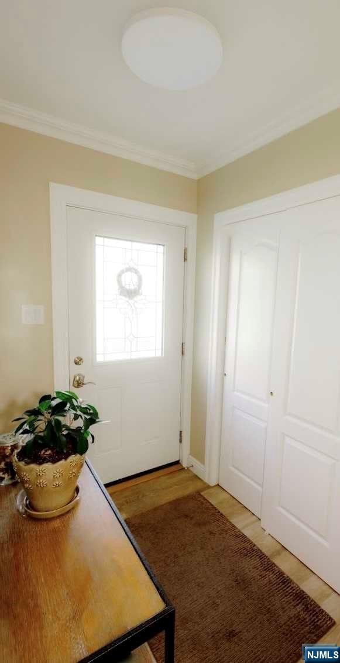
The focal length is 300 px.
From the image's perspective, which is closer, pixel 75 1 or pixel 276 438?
pixel 75 1

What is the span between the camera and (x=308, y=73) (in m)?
1.33

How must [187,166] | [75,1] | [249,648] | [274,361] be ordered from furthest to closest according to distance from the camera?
[187,166] > [274,361] > [249,648] > [75,1]

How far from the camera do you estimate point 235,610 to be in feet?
4.68

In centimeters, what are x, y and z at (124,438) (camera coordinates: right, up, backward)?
(-35, -84, -232)

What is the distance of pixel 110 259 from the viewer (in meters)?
2.07

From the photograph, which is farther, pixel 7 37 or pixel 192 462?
pixel 192 462

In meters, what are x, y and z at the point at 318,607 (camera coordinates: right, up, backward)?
(0.72, -1.34, -1.44)

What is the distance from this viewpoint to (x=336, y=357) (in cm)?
149

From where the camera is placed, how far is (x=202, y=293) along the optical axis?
2371 mm

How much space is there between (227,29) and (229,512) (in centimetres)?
260

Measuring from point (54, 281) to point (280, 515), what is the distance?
2027mm

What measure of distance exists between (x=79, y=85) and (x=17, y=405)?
69.7 inches

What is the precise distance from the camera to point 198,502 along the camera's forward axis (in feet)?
7.11

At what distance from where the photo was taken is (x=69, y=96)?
60.3 inches

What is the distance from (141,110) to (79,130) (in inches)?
16.7

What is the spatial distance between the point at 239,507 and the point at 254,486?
0.23 meters

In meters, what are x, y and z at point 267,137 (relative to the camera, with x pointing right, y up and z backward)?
(0.58, 1.15, -1.76)

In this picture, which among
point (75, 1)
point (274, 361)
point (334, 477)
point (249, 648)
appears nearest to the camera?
point (75, 1)

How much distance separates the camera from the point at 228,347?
2225 mm

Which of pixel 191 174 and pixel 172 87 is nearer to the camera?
pixel 172 87

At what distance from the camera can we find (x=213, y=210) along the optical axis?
222cm

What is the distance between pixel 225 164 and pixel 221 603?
2603 millimetres
